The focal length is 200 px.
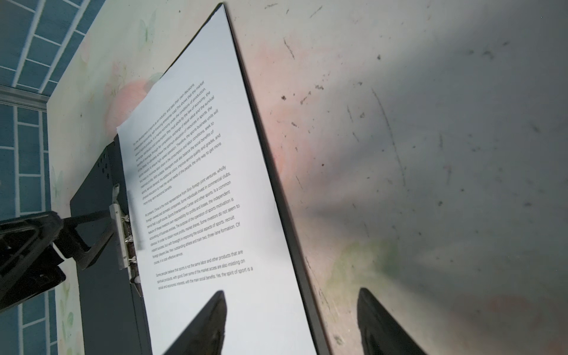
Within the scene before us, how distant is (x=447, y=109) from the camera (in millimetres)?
92

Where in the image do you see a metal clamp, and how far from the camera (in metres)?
(123, 234), 0.247 metres

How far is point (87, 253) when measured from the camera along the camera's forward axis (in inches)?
9.31

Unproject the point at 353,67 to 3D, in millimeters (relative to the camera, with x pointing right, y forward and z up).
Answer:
(37, 113, 63)

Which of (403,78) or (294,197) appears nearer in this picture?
(403,78)

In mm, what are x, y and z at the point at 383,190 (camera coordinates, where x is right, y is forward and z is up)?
(50, 105, -3)

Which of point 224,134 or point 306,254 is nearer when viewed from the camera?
point 306,254

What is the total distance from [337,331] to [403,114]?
119 mm

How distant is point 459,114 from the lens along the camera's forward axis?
0.09 metres

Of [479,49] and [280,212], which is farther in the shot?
[280,212]

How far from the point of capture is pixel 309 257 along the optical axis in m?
0.13

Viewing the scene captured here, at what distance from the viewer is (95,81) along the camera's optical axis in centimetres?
32.7

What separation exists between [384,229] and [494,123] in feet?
0.20

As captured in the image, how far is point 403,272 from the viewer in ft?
0.33

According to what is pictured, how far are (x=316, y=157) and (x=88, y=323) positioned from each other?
1.600 ft

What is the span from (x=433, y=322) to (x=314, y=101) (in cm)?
12.6

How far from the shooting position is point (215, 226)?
6.74 inches

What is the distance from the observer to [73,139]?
1.281ft
